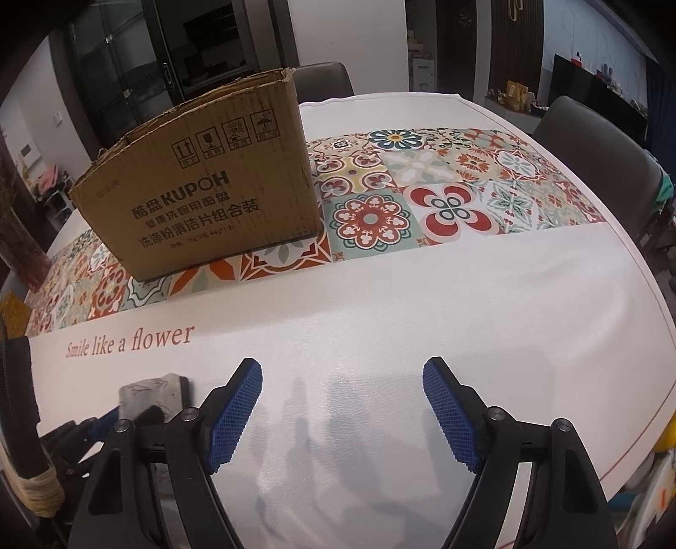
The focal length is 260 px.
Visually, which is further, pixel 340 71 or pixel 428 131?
pixel 340 71

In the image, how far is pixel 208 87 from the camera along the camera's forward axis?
2209 millimetres

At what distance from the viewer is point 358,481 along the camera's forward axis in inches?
5.28

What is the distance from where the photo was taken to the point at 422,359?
176mm

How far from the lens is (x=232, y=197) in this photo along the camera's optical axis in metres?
0.195

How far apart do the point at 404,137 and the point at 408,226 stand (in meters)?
0.236

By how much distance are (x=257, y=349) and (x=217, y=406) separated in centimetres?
11.7

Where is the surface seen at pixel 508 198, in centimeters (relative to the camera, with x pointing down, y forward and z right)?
(-11.8, 26.7, 21.2)

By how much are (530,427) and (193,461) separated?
11.0 centimetres

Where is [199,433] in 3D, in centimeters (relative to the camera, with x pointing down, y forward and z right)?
(4.7, 6.8, -4.7)

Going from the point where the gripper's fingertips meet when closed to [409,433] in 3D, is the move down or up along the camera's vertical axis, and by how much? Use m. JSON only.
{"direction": "down", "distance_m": 0.057}

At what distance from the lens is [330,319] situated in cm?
20.3

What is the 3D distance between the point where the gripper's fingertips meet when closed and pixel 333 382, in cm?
5.4

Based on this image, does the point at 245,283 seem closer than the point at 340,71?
Yes

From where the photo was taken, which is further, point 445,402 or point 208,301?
point 208,301

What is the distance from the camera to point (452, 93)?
91.17 inches

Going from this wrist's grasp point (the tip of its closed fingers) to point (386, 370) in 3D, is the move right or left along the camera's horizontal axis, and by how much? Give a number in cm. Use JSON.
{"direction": "right", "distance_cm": 3.0}

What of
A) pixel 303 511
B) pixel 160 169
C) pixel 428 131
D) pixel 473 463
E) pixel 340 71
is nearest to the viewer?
pixel 473 463

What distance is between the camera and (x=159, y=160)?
146 millimetres

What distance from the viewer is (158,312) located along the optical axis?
22.8cm

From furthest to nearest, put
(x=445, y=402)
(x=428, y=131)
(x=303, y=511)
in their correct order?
(x=428, y=131)
(x=303, y=511)
(x=445, y=402)

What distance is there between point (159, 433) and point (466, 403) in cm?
11.1

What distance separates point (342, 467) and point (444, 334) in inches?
4.74

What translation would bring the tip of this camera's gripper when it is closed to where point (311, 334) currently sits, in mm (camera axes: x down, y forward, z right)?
(-3, 69, -24)

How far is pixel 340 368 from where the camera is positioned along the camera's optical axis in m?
0.180

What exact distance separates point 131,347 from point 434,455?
0.297 m

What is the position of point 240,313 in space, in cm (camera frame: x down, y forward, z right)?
(1.9, 21.6, -8.9)
